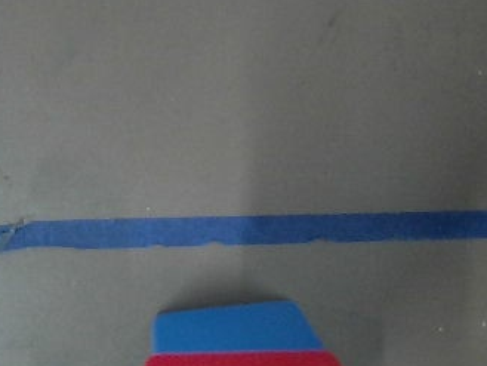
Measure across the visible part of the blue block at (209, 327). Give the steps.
True span ≈ 4.9 cm
Edges: (152, 329), (308, 325)
Apparent span = √((308 - 152)² + (329 - 325)²) = 156 px
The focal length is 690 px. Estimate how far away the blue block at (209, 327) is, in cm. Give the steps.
Depth = focal length · true span / apparent span = 690 · 4.9 / 156 = 21.7 cm
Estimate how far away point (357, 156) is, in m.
0.222
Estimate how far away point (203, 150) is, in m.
0.218
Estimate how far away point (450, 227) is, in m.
0.230
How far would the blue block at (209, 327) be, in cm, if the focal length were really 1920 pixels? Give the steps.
Depth = focal length · true span / apparent span = 1920 · 4.9 / 156 = 60.3 cm
